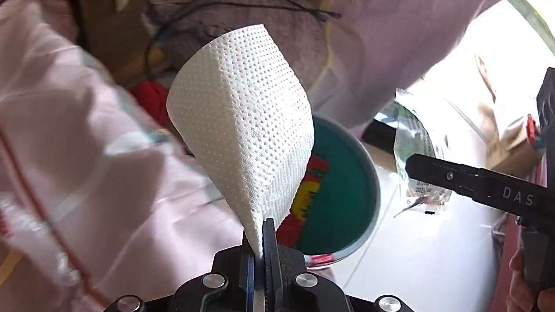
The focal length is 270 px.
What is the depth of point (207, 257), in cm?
20.6
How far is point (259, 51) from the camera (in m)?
0.11
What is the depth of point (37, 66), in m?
0.22
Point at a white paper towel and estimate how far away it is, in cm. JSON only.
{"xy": [237, 105], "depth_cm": 10.0}
